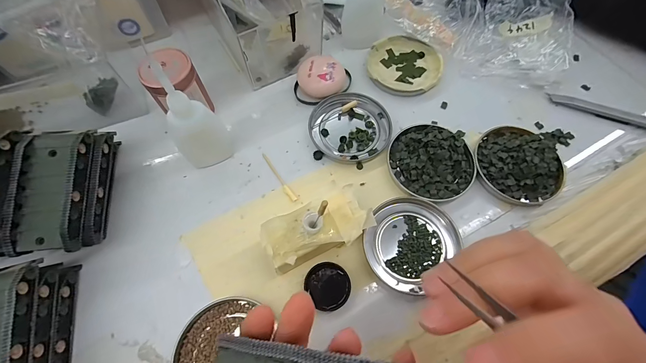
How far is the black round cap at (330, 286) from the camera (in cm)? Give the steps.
Edge pixels: (326, 261), (326, 311)
Real size ≈ 4.0 cm
Size in pixels = 311 - 261 = 50 px
Focal length ≈ 300 px
Distance from the camera = focal length * real size / size in pixels = 300 * 4.0 / 50 = 24.0 cm
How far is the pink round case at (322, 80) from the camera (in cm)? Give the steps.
Edge pixels: (296, 77), (348, 77)
Real size ≈ 5.3 cm
Size in pixels = 348 - 296 = 52 px
Distance from the camera = focal length * real size / size in pixels = 300 * 5.3 / 52 = 30.6 cm
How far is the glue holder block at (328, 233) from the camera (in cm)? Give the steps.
Edge pixels: (269, 257), (370, 210)
Real size ≈ 8.8 cm
Size in pixels = sqrt((370 - 269)^2 + (257 - 210)^2) = 111 px
Distance from the camera = focal length * real size / size in pixels = 300 * 8.8 / 111 = 23.8 cm
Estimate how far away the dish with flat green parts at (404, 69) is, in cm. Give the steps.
Edge pixels: (365, 64), (443, 64)
Real size ≈ 8.5 cm
Size in pixels = 443 - 365 = 78 px
Distance from the camera = focal length * real size / size in pixels = 300 * 8.5 / 78 = 32.7 cm
